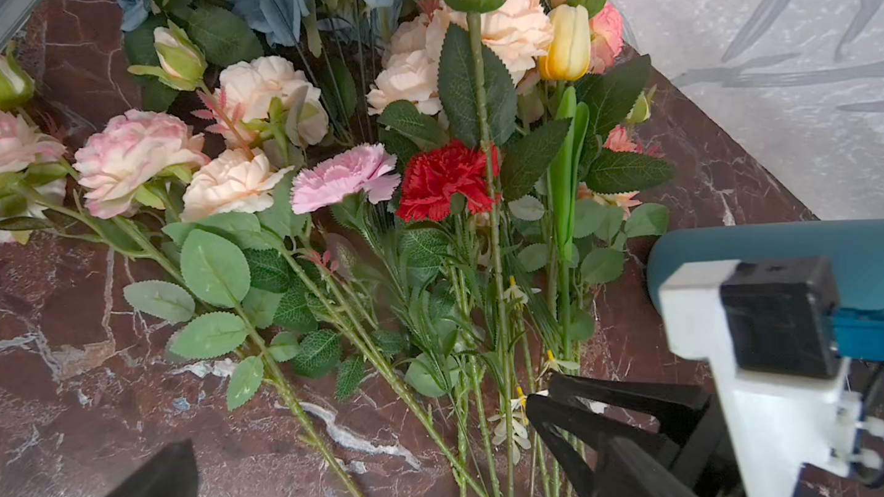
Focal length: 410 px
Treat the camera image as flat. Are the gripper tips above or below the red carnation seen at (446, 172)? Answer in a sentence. The gripper tips appear below the red carnation seen at (446, 172) in the camera image.
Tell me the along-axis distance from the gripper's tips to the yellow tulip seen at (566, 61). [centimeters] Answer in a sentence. The fingertips would come level with the yellow tulip seen at (566, 61) after a forward move of 21.9 cm.
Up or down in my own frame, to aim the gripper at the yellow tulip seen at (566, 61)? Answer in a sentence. For pointing at the yellow tulip seen at (566, 61), the required vertical shift in the gripper's own frame is up.
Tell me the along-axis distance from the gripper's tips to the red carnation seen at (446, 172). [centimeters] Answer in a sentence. The fingertips would come level with the red carnation seen at (446, 172) after a forward move of 16.6 cm.
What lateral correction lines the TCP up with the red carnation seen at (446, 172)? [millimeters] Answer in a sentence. The off-center distance of the red carnation seen at (446, 172) from the gripper centerline is 29 mm right.
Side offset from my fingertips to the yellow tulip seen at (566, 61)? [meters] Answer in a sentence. For the fingers to line up with the yellow tulip seen at (566, 61), the hand should shift 0.109 m right.
